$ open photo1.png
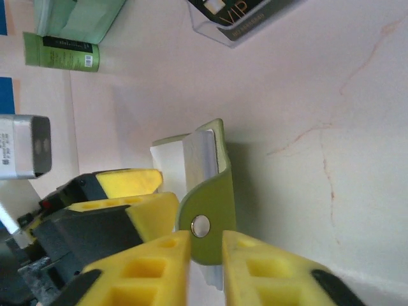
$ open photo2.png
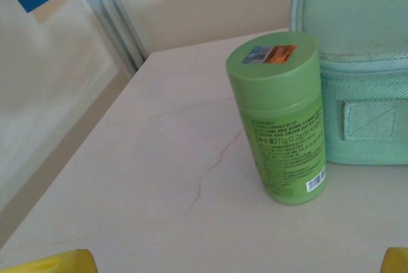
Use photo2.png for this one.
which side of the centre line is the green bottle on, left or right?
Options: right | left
right
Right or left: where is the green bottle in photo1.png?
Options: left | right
left
